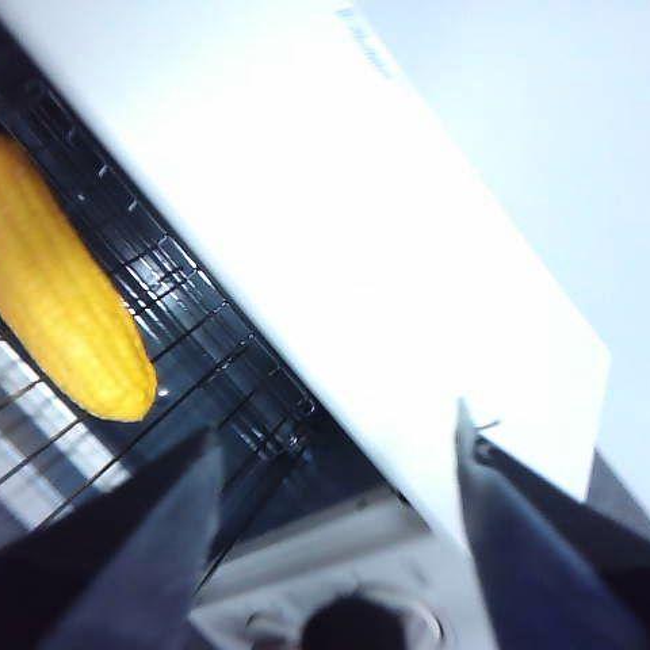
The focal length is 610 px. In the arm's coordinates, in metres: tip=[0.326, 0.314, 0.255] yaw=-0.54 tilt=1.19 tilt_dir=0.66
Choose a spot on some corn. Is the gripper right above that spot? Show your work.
Corn: at (35, 271)
Going straight down, the gripper lands at: (254, 486)
Error right in the image ≈ -0.053 m
Error up in the image ≈ 0.098 m
Image right, in the arm's axes = (cos(yaw), sin(yaw)) = (cos(-0.54), sin(-0.54)) = (0.858, -0.514)
Image up, in the arm's axes = (-sin(yaw), cos(yaw)) = (0.514, 0.858)
Move = error right × image right + error up × image up = -0.053 × (0.858, -0.514) + 0.098 × (0.514, 0.858) = (0.005, 0.111) m
Target = tip + move = (0.326, 0.314) + (0.005, 0.111) = (0.331, 0.425) m
Distance to move = √(0.005² + 0.111²) = 0.111 m
Lined up (within 0.02 m)? 0.111 ≥ 0.02, so no
